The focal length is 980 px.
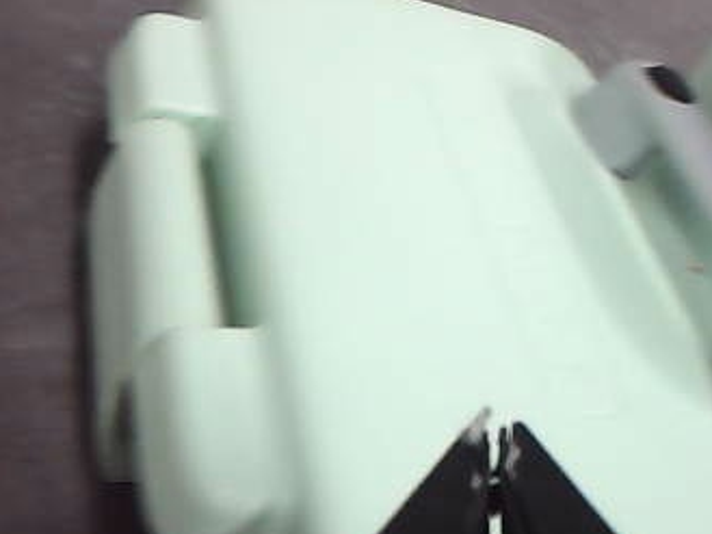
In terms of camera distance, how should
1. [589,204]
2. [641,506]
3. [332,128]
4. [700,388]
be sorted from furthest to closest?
1. [589,204]
2. [332,128]
3. [700,388]
4. [641,506]

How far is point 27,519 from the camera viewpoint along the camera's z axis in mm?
280

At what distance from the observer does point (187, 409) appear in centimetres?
22.7

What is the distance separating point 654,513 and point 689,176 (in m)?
0.11

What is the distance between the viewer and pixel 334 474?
0.709 feet

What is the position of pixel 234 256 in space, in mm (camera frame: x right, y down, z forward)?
(-32, -3, 268)

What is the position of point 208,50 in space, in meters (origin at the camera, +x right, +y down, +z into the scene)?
(-0.046, -0.068, 0.316)

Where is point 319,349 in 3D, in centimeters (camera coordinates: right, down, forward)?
(-0.9, 2.0, 23.8)

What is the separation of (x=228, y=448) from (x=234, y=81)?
12.7 centimetres

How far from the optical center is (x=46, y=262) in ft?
1.12

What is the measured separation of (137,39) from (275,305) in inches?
4.54

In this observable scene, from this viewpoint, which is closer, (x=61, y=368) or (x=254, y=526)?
(x=254, y=526)

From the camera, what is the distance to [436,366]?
0.25 metres

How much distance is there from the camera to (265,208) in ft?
0.88

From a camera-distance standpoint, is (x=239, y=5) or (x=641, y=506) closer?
(x=641, y=506)

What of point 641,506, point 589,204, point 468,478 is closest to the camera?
point 468,478

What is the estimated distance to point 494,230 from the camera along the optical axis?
0.957ft

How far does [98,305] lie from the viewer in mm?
293

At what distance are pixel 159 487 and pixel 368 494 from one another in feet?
0.15

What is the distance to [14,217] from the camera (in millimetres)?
348

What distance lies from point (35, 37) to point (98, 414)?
191mm

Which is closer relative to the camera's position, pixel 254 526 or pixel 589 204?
pixel 254 526

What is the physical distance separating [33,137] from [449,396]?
0.686 feet
